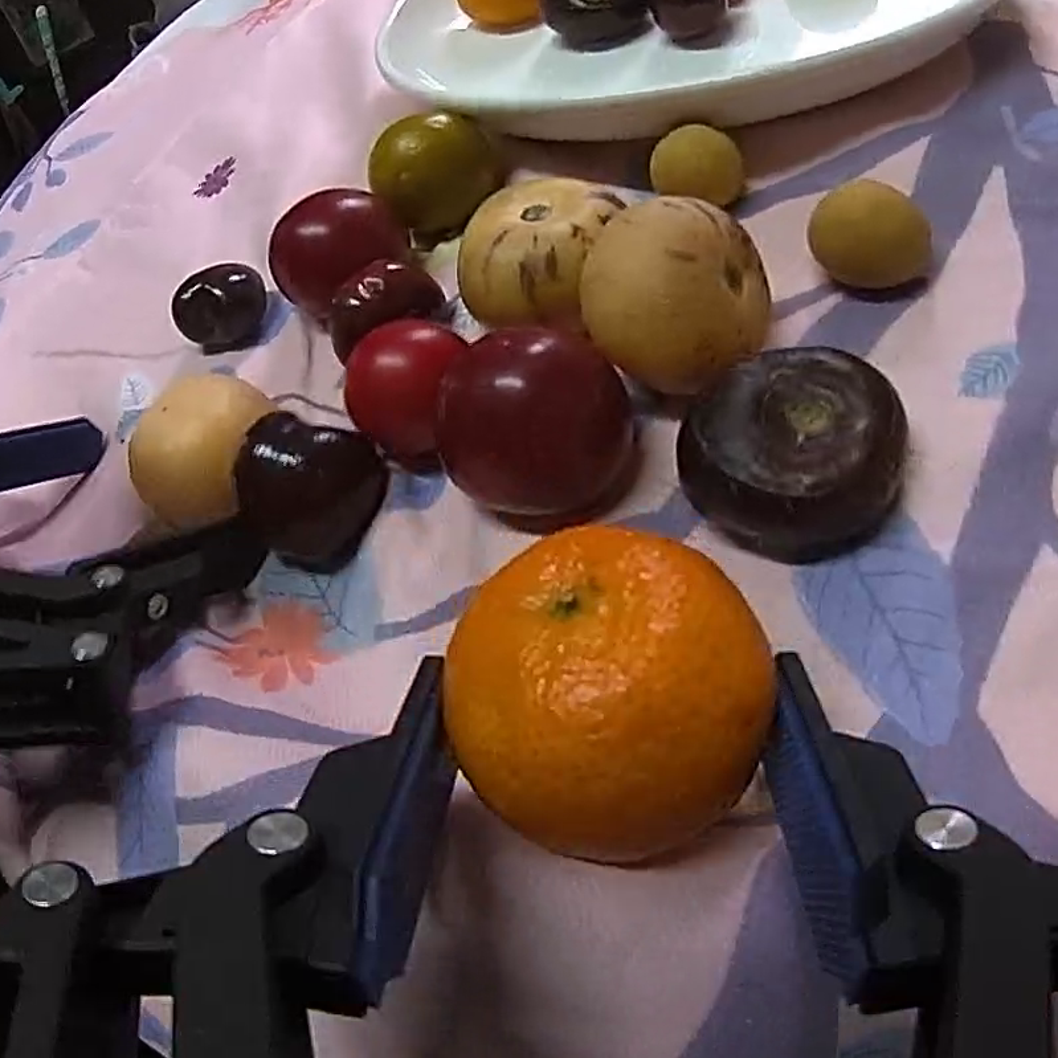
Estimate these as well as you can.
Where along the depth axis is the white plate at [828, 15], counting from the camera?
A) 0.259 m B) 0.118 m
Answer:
A
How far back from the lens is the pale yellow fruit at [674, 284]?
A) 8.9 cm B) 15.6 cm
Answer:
B
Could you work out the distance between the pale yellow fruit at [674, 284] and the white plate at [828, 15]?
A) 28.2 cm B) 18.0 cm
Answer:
B
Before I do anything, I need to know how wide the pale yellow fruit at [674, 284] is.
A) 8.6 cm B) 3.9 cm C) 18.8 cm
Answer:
B
